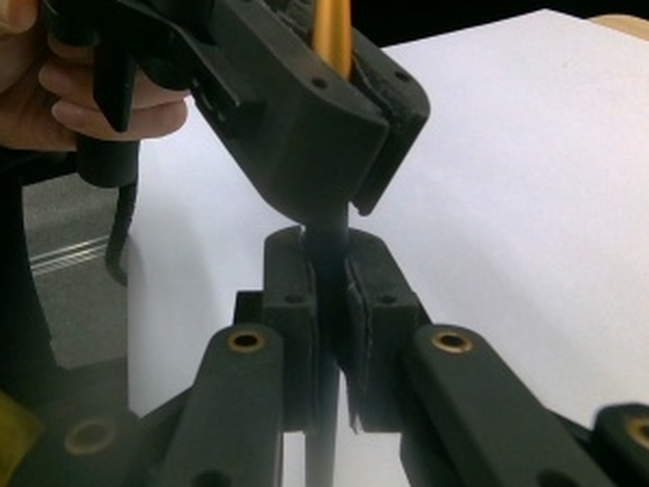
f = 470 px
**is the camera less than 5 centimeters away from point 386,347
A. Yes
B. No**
B

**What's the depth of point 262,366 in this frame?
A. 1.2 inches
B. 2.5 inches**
B

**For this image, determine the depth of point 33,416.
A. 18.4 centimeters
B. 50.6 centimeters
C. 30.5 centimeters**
C

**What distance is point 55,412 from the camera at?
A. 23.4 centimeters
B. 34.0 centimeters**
B

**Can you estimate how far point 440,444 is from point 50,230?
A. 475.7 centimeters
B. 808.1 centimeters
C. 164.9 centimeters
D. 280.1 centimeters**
C

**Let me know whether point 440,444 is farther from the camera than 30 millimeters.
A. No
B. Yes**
B

